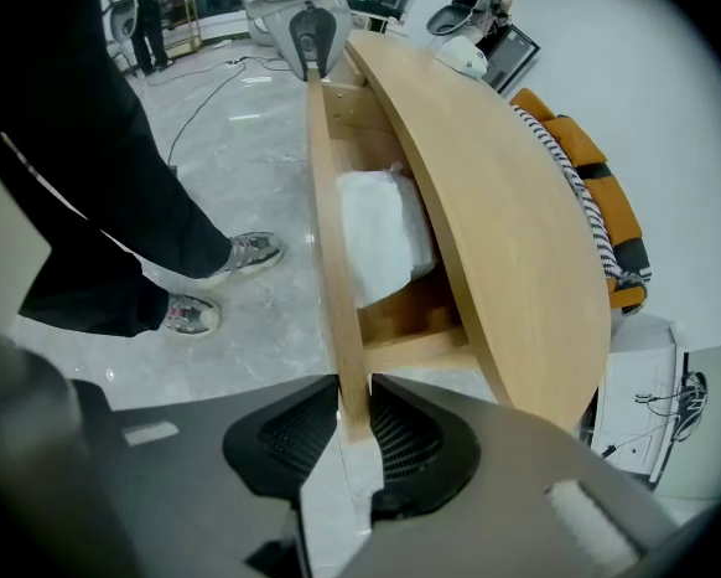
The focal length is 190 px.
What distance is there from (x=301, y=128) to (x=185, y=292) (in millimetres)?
804

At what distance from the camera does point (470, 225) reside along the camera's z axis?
4.47 inches

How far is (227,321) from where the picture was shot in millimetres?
449

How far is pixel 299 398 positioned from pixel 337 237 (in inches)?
3.70

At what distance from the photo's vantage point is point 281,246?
19.85 inches

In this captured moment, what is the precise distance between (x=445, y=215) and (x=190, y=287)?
0.65 m

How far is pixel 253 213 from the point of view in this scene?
0.53 metres

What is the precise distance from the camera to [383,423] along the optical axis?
0.303 feet

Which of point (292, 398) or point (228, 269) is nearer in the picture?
point (292, 398)

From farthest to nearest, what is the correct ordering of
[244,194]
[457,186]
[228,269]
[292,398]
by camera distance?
1. [244,194]
2. [228,269]
3. [457,186]
4. [292,398]

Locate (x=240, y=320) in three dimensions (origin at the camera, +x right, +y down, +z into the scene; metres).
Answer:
(-0.330, 0.089, 0.460)

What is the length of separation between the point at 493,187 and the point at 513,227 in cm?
4.1

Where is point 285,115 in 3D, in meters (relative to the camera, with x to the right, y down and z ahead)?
(-0.353, -0.822, 0.652)

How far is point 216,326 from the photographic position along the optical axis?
415mm

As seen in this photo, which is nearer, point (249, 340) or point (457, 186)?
point (457, 186)

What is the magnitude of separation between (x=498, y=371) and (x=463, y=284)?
58 millimetres

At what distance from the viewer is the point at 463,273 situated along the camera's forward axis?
0.344ft

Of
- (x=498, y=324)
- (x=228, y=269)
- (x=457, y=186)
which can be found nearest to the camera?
(x=498, y=324)

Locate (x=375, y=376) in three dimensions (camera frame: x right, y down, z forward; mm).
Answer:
(9, 51, 102)

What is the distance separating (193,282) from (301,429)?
23.85 inches

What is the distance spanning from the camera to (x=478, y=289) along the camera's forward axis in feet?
0.34

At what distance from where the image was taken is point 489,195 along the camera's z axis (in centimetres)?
13.1

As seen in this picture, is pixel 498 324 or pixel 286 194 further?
pixel 286 194
